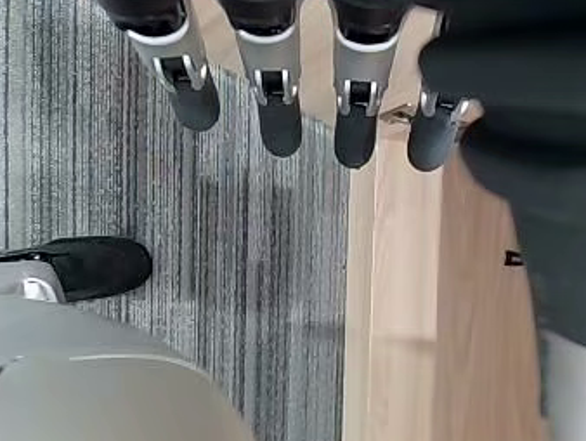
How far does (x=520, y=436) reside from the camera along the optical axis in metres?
0.716

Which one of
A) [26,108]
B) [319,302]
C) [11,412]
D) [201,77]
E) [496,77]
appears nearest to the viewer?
[496,77]

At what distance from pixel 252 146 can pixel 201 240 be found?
0.125 meters

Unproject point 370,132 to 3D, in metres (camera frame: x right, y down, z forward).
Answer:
(0.026, -0.028, 0.182)

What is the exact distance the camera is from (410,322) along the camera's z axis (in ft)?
2.136

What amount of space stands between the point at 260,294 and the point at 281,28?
0.527 metres

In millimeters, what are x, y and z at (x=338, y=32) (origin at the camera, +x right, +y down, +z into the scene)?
(12, -48, 148)

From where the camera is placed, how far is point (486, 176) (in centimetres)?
6.4

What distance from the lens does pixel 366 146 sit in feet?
0.612

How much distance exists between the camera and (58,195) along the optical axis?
577 millimetres

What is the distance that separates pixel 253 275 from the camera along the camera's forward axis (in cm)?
65.4

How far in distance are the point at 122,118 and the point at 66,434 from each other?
522 millimetres

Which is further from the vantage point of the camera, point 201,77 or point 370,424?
point 370,424

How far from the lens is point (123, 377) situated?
0.148 m

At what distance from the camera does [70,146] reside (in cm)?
58.2

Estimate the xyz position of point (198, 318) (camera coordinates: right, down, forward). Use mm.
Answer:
(-110, 115, 627)

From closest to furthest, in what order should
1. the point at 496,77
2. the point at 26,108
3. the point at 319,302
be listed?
the point at 496,77
the point at 26,108
the point at 319,302

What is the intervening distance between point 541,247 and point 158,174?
22.89 inches

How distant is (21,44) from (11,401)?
52.6 centimetres

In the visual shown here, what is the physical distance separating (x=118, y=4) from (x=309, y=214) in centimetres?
57.4

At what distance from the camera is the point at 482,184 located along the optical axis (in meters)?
0.065

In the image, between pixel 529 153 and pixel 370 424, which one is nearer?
pixel 529 153
